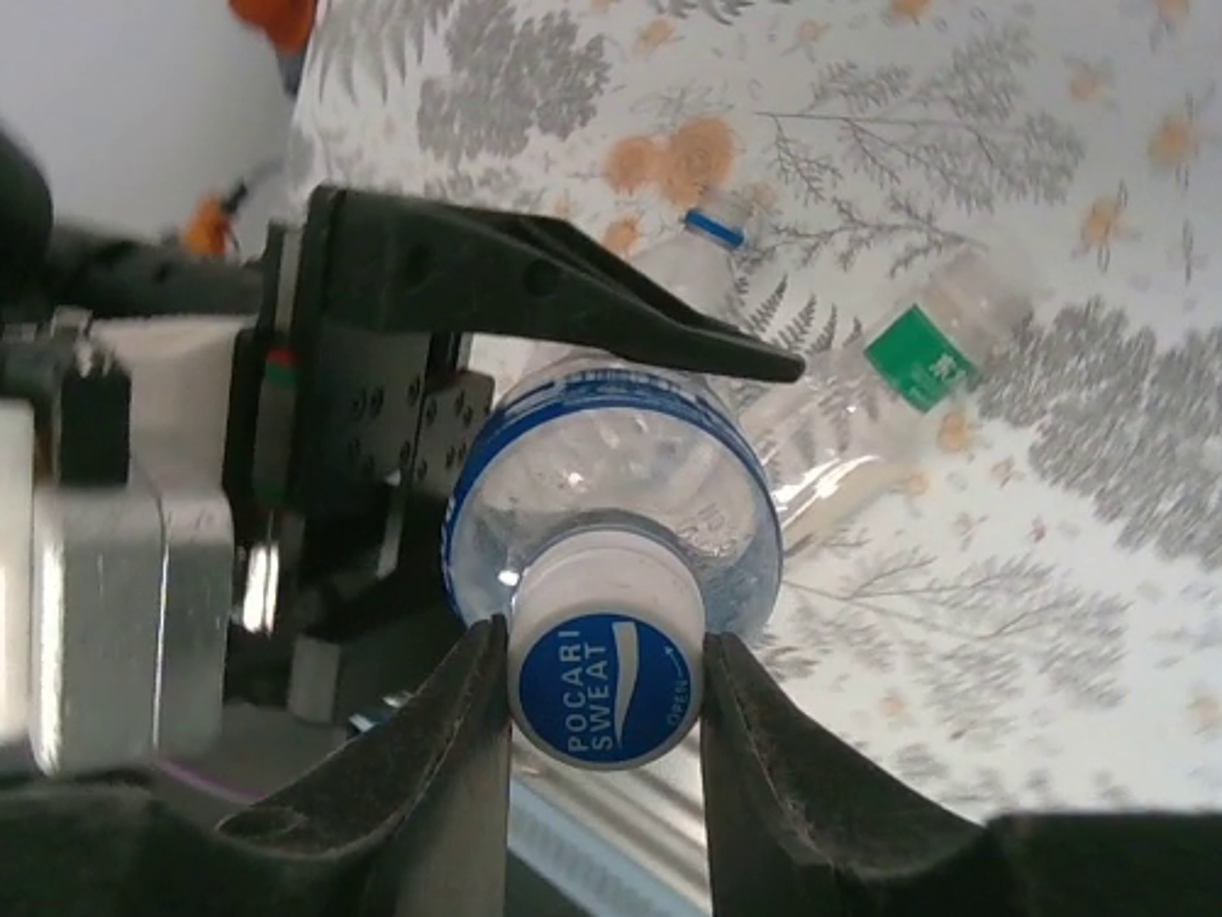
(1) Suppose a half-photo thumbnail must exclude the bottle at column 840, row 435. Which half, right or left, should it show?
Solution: left
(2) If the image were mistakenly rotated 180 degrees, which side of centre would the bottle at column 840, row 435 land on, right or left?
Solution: left
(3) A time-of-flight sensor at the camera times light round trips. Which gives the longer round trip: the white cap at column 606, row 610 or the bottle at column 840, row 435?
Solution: the bottle
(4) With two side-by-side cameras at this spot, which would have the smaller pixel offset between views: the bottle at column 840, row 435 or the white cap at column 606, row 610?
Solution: the bottle
